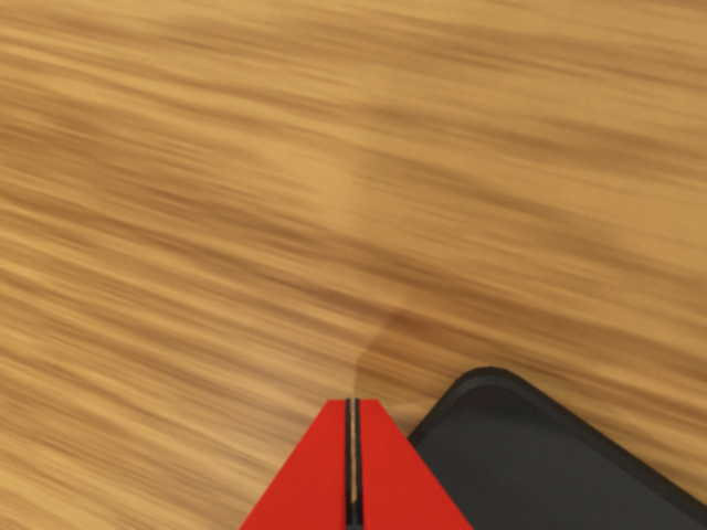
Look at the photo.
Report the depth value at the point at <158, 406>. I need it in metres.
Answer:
0.144 metres
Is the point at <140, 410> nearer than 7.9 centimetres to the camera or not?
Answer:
no
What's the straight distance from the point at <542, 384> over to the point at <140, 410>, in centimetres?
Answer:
11.9 centimetres
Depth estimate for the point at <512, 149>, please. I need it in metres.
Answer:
0.101 metres
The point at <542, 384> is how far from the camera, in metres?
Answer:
0.112 metres
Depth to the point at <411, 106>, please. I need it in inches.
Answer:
4.1 inches
